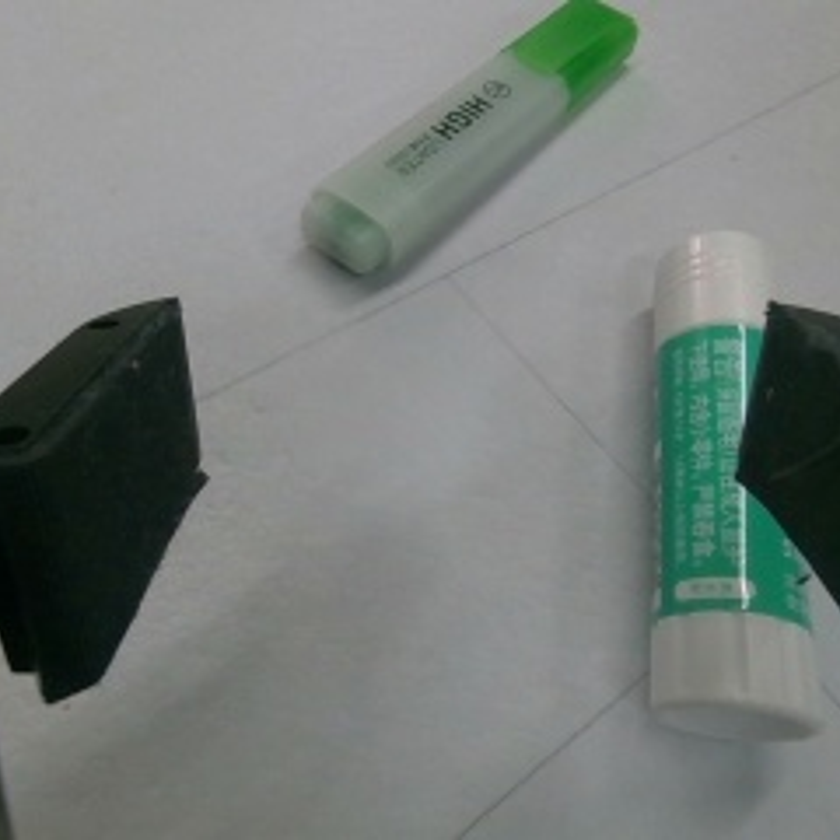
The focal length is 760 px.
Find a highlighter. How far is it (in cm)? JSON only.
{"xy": [397, 197], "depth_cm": 16.9}
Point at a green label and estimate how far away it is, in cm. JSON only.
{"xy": [733, 561], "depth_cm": 12.1}
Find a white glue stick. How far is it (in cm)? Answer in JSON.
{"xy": [736, 691], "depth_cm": 11.1}
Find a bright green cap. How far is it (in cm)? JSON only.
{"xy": [575, 43], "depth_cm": 20.5}
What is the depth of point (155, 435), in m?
0.093
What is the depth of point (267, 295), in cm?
17.0
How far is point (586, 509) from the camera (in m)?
0.150
